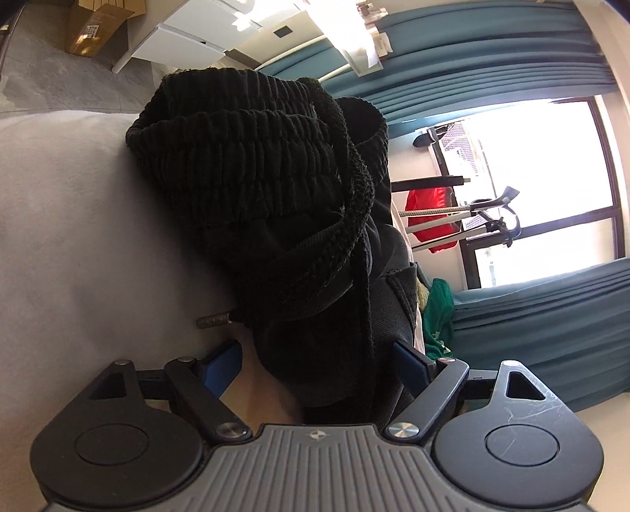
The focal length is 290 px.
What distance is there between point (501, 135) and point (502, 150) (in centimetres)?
11.2

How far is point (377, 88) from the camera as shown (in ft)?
5.09

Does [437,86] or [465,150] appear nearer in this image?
[437,86]

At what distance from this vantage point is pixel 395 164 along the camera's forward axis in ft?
5.81

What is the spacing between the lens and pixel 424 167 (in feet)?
5.65

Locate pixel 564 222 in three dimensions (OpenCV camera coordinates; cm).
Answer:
(175.4, -36.9, 151.5)

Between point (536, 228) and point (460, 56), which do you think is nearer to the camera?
point (460, 56)

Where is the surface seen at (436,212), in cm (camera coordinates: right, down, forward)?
(53.1, -27.7, 122.5)

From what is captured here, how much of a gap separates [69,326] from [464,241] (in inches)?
82.34

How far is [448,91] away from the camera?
1406 mm

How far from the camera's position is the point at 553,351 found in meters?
1.59

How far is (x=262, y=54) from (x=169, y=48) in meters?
1.05

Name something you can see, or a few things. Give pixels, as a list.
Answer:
- black trousers (275, 189)

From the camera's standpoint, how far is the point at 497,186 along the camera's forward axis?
1.71m

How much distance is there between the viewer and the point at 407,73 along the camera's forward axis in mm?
1450

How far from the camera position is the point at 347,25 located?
93.7 cm

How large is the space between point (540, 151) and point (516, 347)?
4.691 ft
